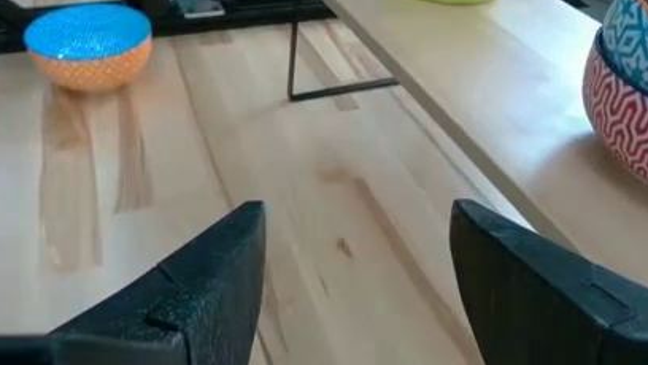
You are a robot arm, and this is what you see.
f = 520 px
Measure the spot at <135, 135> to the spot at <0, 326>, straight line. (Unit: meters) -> 0.202 m
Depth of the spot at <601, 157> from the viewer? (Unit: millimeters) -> 273 mm
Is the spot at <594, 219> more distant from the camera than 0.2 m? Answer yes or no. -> yes
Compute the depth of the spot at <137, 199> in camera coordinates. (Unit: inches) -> 16.7 in
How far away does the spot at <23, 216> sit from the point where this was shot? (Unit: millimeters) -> 398 mm
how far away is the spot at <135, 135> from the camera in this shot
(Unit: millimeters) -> 480 mm
